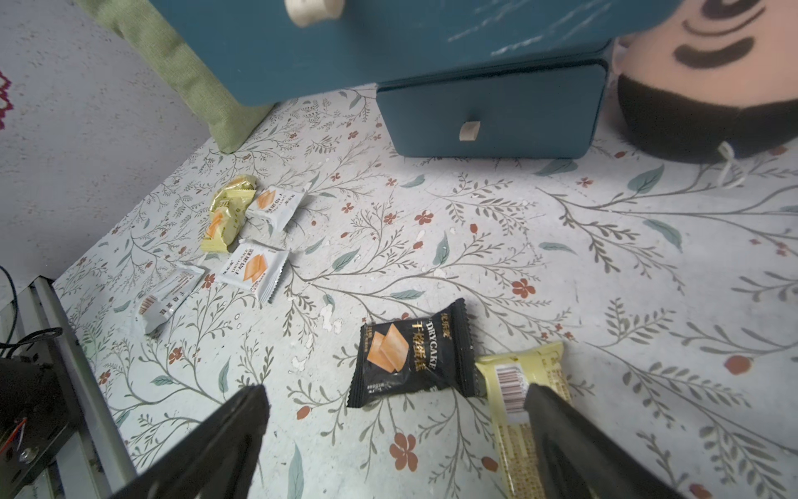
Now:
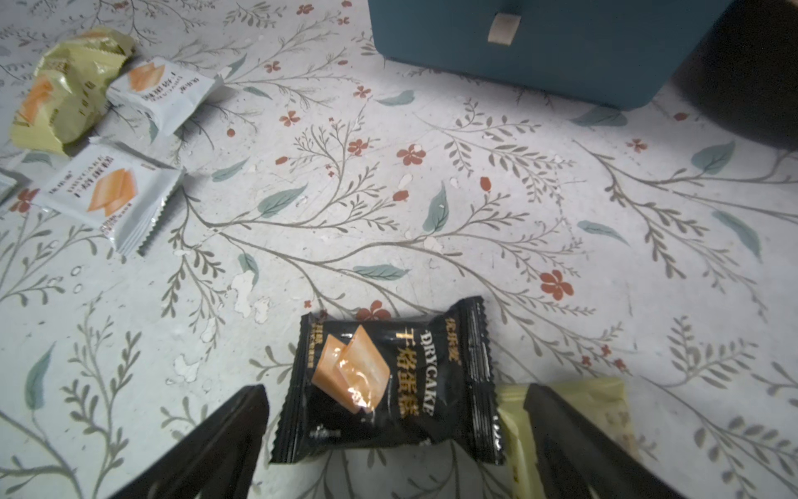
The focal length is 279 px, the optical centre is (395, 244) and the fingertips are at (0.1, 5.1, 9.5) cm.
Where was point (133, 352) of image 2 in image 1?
[270, 357]
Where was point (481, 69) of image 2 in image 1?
[466, 153]
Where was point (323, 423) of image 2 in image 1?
[374, 380]
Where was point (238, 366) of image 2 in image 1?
[326, 359]
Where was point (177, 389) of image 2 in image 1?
[294, 376]
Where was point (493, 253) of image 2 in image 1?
[480, 273]
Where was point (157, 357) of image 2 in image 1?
[283, 359]
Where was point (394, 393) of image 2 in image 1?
[411, 358]
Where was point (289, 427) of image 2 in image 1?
[357, 387]
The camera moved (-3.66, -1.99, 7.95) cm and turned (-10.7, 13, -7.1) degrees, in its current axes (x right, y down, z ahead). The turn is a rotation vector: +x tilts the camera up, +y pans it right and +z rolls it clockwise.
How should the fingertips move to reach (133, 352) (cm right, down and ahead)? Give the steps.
Same point in image 1: (270, 357)
Lens distortion: small, but non-square pixels can throw off triangulation
Depth ≈ 13.7 cm
Right of the camera ≈ -12.9 cm
Down from the camera ≈ 4.9 cm
Offset = (right, down, depth) - fingertips = (-12.9, 4.9, 13.7) - (0.1, 5.1, 9.5) = (-13.0, -0.2, 4.2) cm
Between the fingers? no
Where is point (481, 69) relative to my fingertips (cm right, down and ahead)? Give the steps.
Same point in image 1: (466, 153)
Lens distortion: small
Corrected for the turn = (466, 153) rotated by (10.7, -13, 7.1) degrees = (419, 102)
Shift in x = 419 - 481 = -62 px
Pixels from centre = 419 - 395 = 24 px
Depth = (focal length × move right - pixels from centre × move ahead) / shift = (279 × (-3.66) - 24 × 7.95) / (-62) = (-1021.14 - 190.8) / (-62) = -1211.94 / (-62) = 19.5 cm
Right of the camera ≈ 6.0 cm
Down from the camera ≈ -11.4 cm
Offset = (right, down, depth) - fingertips = (6.0, -11.4, 19.5) - (0.1, 5.1, 9.5) = (5.9, -16.5, 10.0) cm
Between the fingers? no
